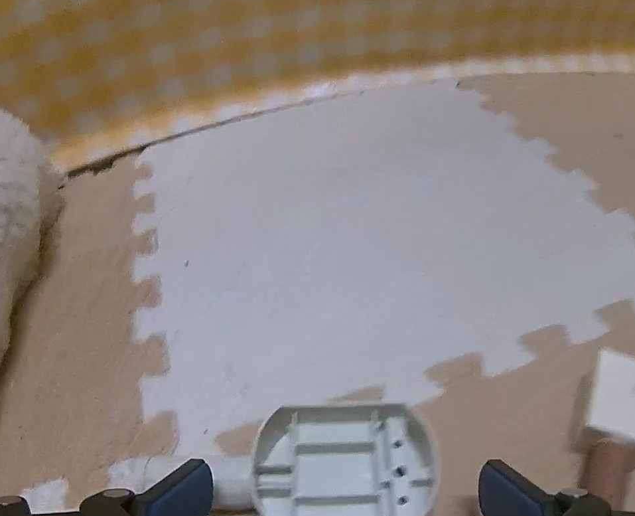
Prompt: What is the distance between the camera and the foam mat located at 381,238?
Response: The depth is 27.3 centimetres.

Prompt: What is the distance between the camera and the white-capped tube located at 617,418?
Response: The depth is 15.2 centimetres.

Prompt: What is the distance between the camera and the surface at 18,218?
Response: The depth is 25.2 centimetres.

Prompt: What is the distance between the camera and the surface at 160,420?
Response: The depth is 20.0 centimetres.

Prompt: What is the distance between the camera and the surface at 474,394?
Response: The depth is 19.2 centimetres.

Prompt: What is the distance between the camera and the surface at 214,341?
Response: The depth is 23.1 centimetres.

